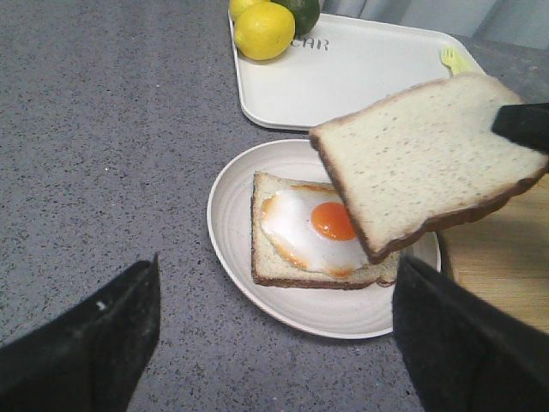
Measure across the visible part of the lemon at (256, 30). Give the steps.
Real size ≈ 7.4 cm
Edges: (234, 30), (294, 30)
Apparent size = 294 - 234 = 60 px
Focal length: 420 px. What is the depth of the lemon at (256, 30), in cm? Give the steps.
Depth = focal length × real size / apparent size = 420 × 7.4 / 60 = 51.8 cm
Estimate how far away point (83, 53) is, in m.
0.470
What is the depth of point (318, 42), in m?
0.600
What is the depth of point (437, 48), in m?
0.668
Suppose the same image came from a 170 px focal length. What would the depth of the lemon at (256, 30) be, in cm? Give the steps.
Depth = focal length × real size / apparent size = 170 × 7.4 / 60 = 21.0 cm
